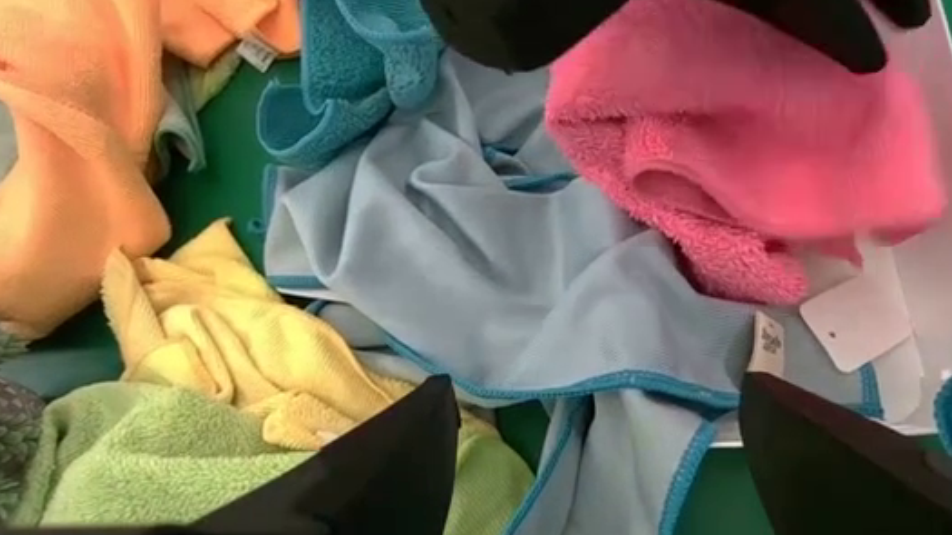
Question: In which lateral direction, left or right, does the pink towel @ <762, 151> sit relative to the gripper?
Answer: I'm going with right.

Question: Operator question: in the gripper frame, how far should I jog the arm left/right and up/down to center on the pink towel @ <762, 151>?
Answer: Aligning the claw with the pink towel @ <762, 151> in the gripper frame takes 7.8 centimetres to the right and 3.3 centimetres up.

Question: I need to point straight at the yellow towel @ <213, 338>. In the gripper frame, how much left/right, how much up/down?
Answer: Shift 17.2 centimetres to the left and 5.9 centimetres down.

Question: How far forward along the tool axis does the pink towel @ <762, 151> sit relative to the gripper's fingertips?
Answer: 14.5 centimetres from the fingertips.

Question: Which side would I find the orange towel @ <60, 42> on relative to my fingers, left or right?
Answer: Left, that's it.

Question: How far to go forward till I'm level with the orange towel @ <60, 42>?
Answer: Estimated 25.1 centimetres.

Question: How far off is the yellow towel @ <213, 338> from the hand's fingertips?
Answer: It measures 24.8 centimetres.

